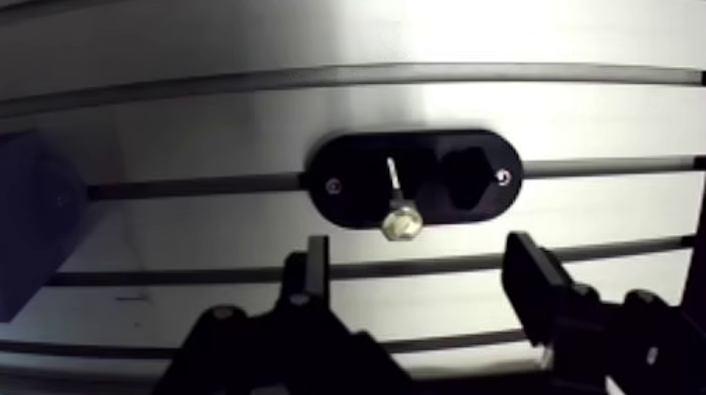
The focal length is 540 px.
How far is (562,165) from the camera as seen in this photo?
0.27m

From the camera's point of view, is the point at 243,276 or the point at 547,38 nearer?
the point at 547,38

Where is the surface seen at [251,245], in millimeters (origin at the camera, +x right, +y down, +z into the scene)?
(-51, 25, 270)

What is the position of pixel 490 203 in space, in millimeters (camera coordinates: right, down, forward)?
(67, 3, 255)

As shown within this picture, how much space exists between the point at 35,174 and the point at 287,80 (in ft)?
0.44

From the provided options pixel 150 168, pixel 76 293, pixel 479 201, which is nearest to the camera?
pixel 479 201

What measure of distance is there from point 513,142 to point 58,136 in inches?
9.08

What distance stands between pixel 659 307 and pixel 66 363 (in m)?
0.32

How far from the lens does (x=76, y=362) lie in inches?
11.47

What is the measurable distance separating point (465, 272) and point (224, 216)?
12.9 cm

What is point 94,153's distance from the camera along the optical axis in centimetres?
24.9

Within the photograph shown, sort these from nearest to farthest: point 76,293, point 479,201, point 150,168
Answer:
point 479,201 → point 150,168 → point 76,293

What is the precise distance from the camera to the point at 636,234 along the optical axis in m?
0.28

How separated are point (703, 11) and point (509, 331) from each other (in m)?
0.22

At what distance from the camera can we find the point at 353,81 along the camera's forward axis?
250 mm

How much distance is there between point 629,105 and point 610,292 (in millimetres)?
111

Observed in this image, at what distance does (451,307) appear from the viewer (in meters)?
0.29

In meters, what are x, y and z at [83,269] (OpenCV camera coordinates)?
(-0.149, 0.040, 0.269)

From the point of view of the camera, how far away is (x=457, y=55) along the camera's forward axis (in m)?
0.24

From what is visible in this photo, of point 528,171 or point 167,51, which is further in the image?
point 528,171

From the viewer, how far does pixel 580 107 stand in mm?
255

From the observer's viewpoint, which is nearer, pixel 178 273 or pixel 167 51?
pixel 167 51

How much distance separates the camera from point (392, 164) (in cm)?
24.6
